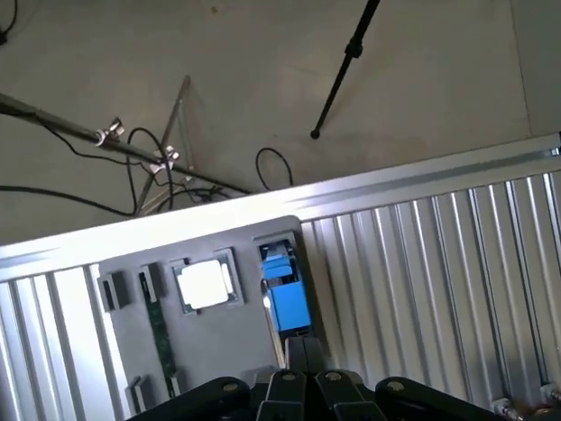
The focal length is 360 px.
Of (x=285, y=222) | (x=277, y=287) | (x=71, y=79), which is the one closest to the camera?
(x=277, y=287)

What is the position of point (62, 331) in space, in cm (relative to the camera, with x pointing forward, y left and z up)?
(35.9, 22.5, -12.5)

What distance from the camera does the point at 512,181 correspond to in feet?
1.191

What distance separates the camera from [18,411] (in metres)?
0.356

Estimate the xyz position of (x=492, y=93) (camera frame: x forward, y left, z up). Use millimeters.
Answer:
(1216, -723, 401)

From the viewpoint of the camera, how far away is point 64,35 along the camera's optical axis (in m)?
1.202

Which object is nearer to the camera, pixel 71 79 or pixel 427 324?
pixel 427 324

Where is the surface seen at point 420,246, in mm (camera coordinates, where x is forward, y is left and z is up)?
(363, -144, -37)

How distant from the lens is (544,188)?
364mm

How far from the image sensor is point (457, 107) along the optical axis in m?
1.215

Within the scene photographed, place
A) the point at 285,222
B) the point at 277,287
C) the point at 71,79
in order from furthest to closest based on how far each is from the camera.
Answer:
the point at 71,79
the point at 285,222
the point at 277,287

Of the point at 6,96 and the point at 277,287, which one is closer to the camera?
the point at 277,287

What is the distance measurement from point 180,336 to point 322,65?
3.563 feet

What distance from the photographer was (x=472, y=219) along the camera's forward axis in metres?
0.364

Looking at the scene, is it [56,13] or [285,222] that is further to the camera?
[56,13]

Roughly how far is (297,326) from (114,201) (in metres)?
1.140

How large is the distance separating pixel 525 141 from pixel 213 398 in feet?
1.305

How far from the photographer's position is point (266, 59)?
1206 millimetres

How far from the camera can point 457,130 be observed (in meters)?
1.214

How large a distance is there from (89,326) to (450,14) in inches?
55.30

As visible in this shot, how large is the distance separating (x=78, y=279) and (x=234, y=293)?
16.5 cm

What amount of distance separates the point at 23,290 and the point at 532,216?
530 mm

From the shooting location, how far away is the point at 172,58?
1201mm
